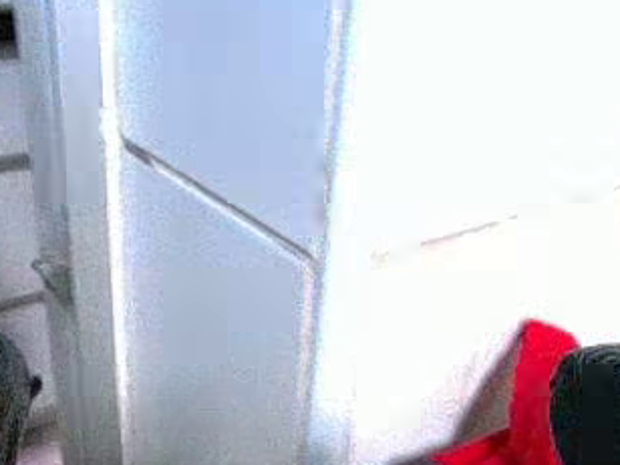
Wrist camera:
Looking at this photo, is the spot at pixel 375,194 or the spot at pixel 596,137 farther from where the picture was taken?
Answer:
The spot at pixel 596,137 is further away.
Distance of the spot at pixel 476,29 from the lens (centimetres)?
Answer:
Roughly 20.6 centimeters from the viewpoint.
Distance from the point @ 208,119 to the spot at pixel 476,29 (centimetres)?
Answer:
It's about 7.6 centimeters.
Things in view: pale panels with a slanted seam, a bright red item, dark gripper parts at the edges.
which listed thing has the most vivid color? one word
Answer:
Red
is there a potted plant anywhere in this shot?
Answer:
No, no plant in view.
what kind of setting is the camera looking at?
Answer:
It's a close, overexposed view of pale, flat panels, possibly doors or drawer fronts.
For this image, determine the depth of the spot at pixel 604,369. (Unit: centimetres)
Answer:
About 9.5 centimeters from the camera.
